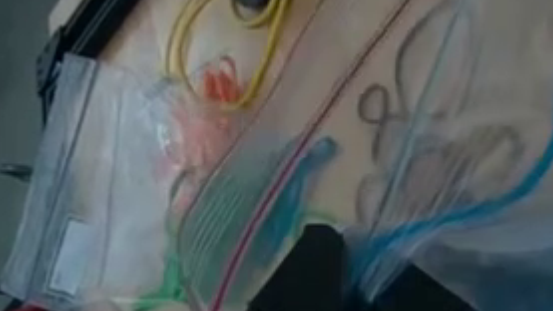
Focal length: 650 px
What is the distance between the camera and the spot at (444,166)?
~32.2 cm
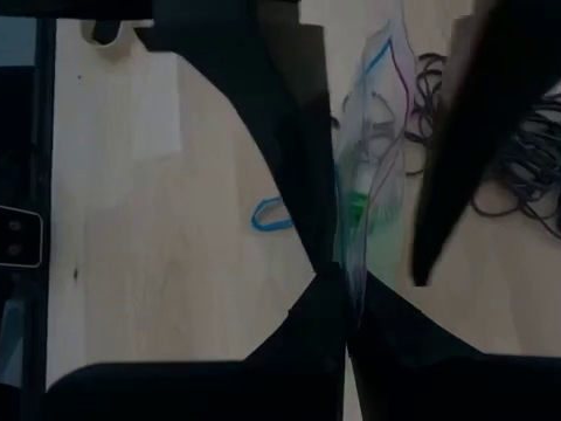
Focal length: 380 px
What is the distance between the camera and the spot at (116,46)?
~33.8 cm
